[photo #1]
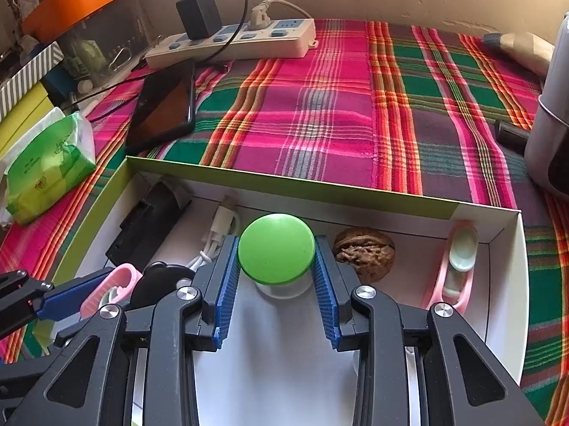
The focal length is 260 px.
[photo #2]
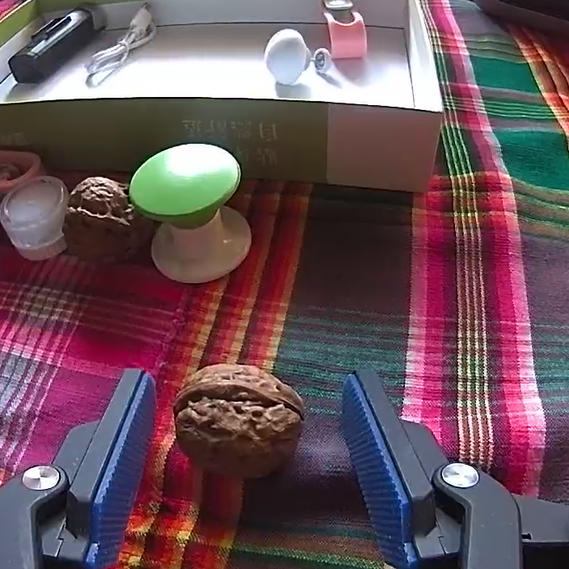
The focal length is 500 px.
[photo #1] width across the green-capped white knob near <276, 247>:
0.03 m
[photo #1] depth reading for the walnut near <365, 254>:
0.11 m
